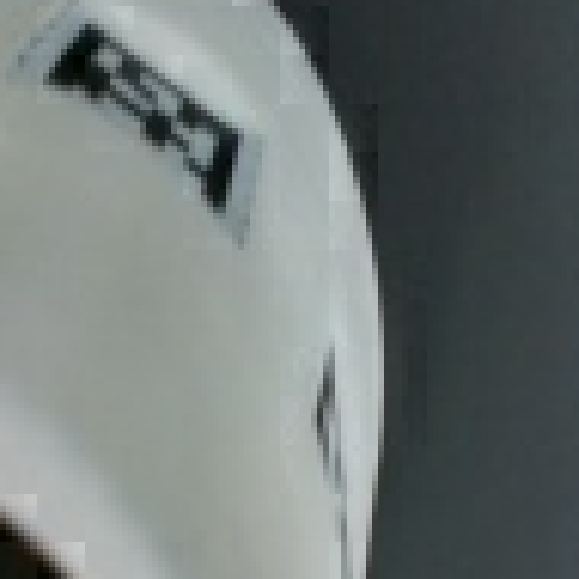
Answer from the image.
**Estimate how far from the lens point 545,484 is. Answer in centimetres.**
Roughly 16.9 cm

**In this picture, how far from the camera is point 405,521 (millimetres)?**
Roughly 170 mm

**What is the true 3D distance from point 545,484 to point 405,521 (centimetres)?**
Roughly 2.5 cm

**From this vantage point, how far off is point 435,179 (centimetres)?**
Roughly 16.3 cm

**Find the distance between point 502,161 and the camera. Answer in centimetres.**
Roughly 16.3 cm

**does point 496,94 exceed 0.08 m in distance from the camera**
Yes

